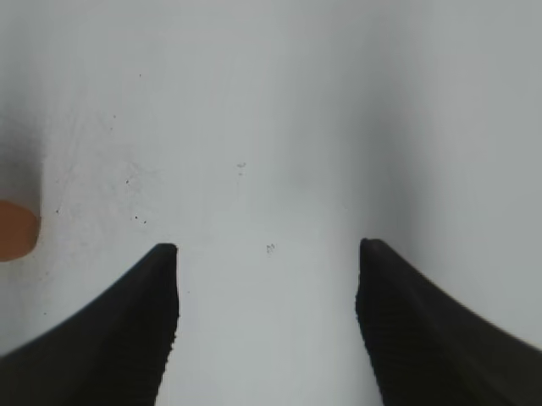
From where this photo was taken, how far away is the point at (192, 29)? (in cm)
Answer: 39.5cm
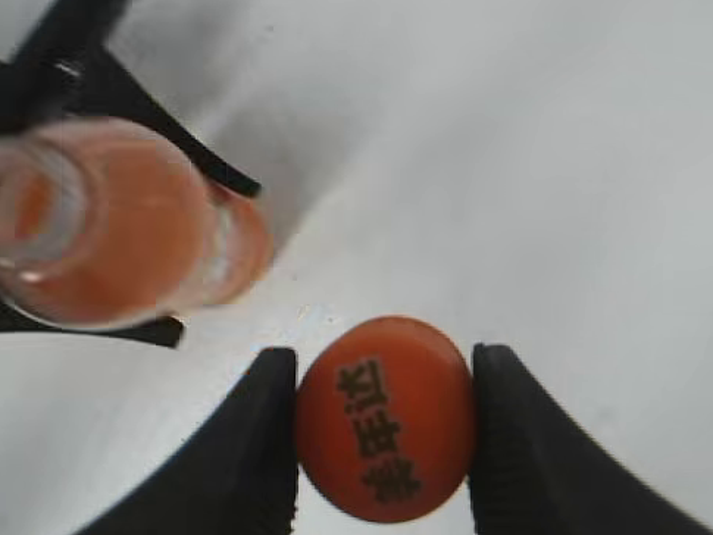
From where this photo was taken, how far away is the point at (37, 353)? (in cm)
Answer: 35.0cm
